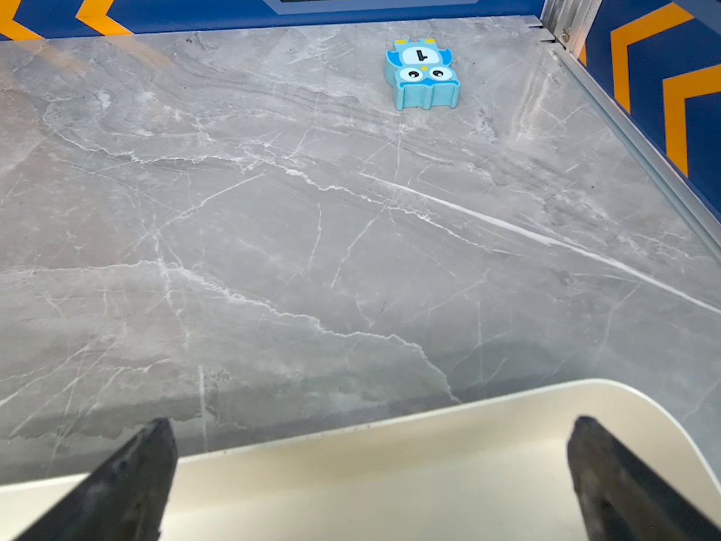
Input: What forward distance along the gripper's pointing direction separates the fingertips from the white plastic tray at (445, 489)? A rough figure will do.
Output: ~30 millimetres
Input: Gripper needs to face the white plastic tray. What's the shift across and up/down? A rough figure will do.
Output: Right by 27 millimetres and down by 69 millimetres
